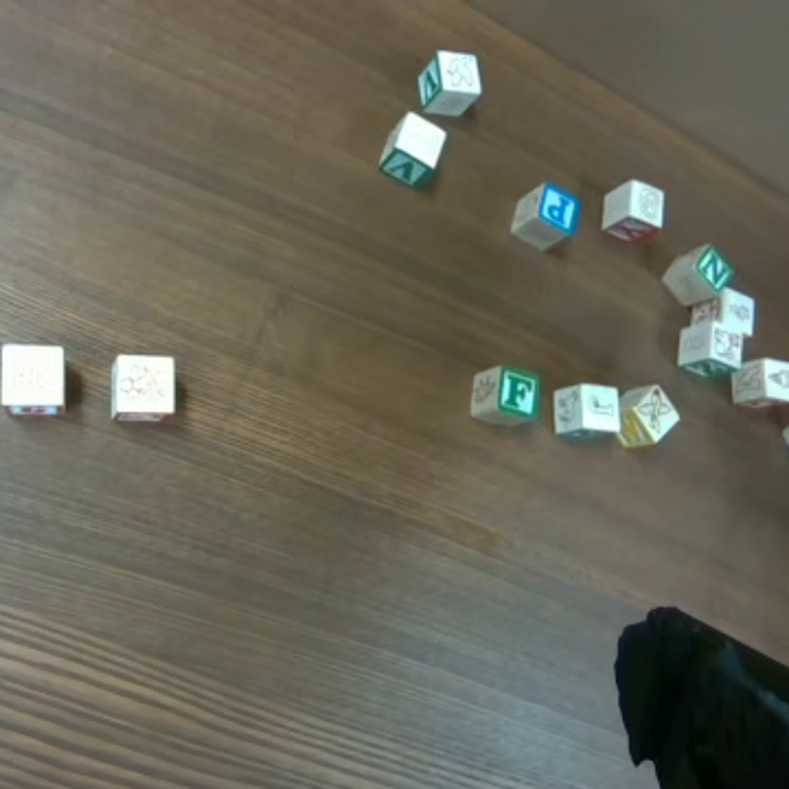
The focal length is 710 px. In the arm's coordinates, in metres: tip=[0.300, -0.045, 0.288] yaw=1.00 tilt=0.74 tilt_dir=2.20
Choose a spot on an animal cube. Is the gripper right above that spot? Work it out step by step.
Animal cube: at (413, 150)
Where the gripper would land: (112, 580)
Gap right in the image ~ 0.166 m
Gap up in the image ~ 0.269 m
Image right, in the arm's axes = (cos(yaw), sin(yaw)) = (cos(1.00), sin(1.00)) = (0.540, 0.841)
Image up, in the arm's axes = (-sin(yaw), cos(yaw)) = (-0.841, 0.540)
Move = gap right * image right + gap up * image up = 0.166 * (0.540, 0.841) + 0.269 * (-0.841, 0.540) = (-0.137, 0.285) m
Target = tip + move = (0.300, -0.045) + (-0.137, 0.285) = (0.163, 0.240) m
Length of the move = sqrt((-0.137)**2 + 0.285**2) = 0.316 m
Lined up (within 0.02 m)? 0.316 >= 0.02, so no
